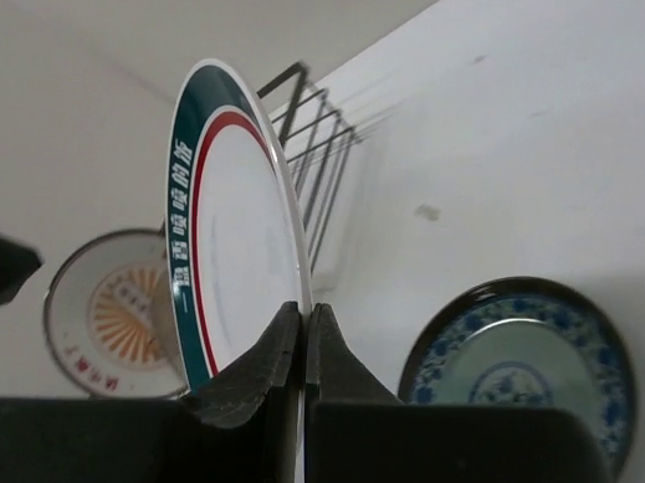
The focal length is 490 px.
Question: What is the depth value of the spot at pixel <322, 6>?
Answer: about 64.1 centimeters

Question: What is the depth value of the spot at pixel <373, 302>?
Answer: about 42.5 centimeters

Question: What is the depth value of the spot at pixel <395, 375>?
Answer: about 36.6 centimeters

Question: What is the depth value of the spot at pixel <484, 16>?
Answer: about 50.0 centimeters

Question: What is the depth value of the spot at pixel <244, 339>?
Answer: about 22.6 centimeters

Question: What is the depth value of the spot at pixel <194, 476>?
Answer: about 3.9 centimeters

